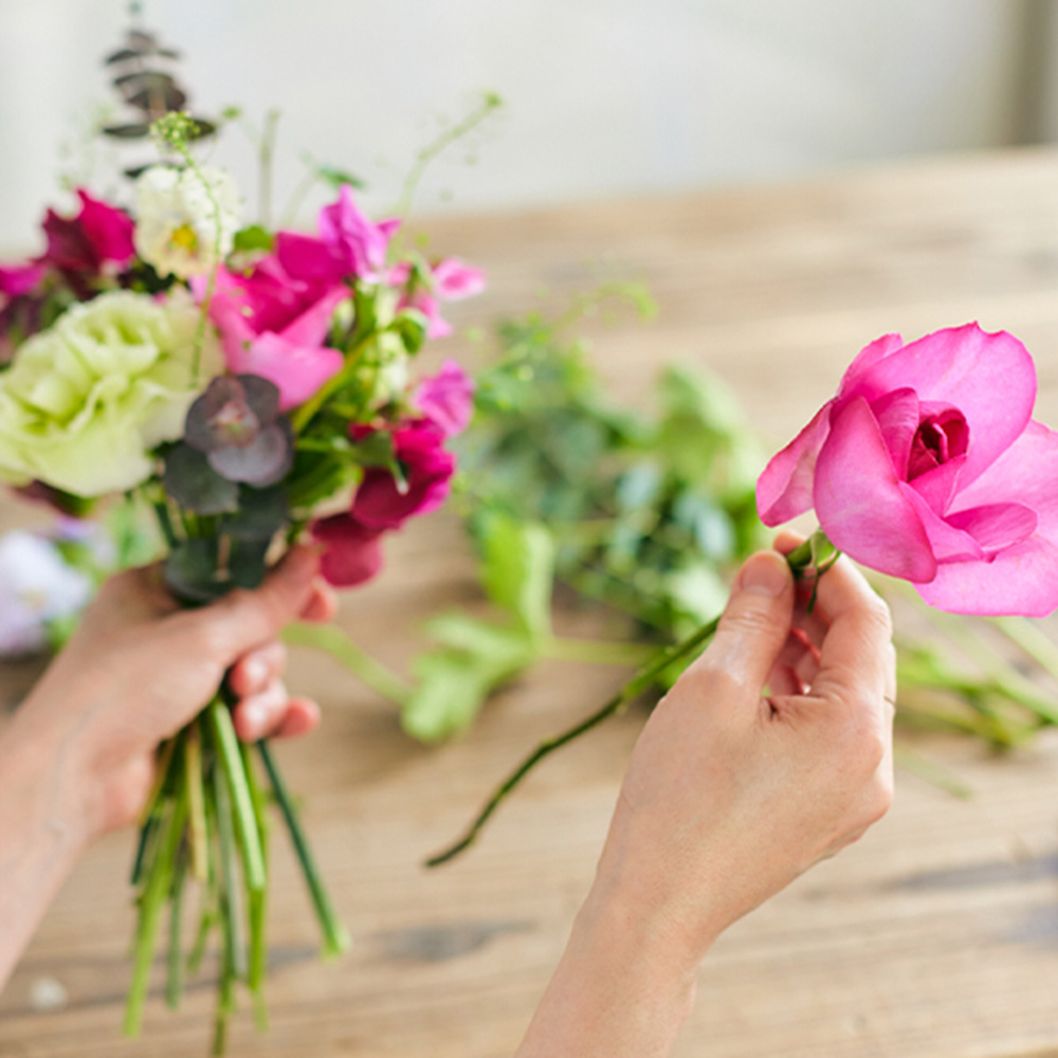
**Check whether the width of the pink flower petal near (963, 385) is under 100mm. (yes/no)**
yes

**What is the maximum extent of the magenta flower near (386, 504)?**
75mm

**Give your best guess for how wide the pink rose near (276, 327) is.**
60mm

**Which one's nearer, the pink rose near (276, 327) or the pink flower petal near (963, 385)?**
the pink flower petal

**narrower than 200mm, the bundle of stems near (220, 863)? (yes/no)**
yes

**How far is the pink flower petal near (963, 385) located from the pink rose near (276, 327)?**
269mm

